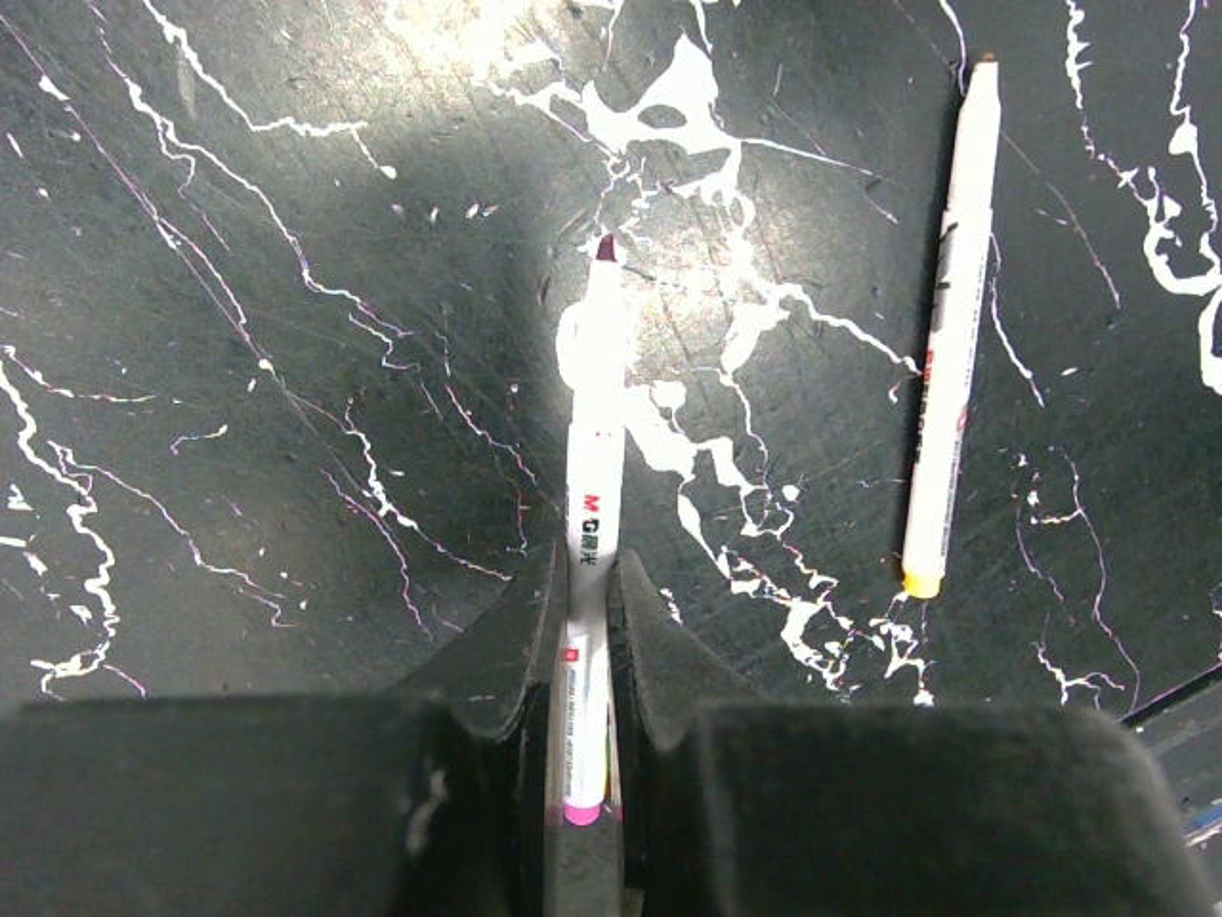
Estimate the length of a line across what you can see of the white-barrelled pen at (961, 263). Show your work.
True size ~ 13.0 cm
Opposite edges: (920, 597), (987, 55)
Size in the image = sqrt((987 - 920)**2 + (597 - 55)**2) = 546 px
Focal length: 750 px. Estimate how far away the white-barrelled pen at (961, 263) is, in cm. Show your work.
Distance = focal length * true size / size in the image = 750 * 13.0 / 546 = 17.9 cm
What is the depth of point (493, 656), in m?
0.09
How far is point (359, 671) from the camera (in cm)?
18.9
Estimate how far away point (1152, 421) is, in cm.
20.3
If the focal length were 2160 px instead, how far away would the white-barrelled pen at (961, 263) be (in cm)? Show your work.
Distance = focal length * true size / size in the image = 2160 * 13.0 / 546 = 51.4 cm
